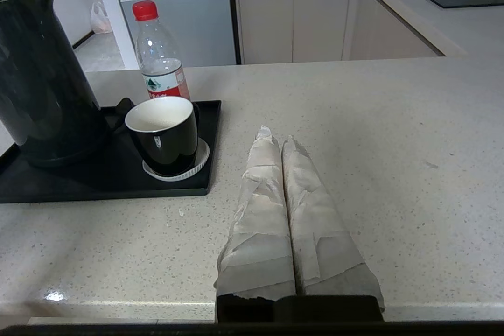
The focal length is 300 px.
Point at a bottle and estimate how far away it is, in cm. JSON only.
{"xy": [159, 56], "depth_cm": 44.0}
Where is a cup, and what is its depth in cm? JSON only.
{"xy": [164, 133], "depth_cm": 37.3}
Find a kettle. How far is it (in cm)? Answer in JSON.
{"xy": [24, 79], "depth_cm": 39.7}
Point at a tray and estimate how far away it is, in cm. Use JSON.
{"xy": [94, 186], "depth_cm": 43.7}
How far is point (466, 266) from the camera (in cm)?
32.6
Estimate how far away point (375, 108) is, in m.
0.545
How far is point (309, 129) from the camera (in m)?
0.510
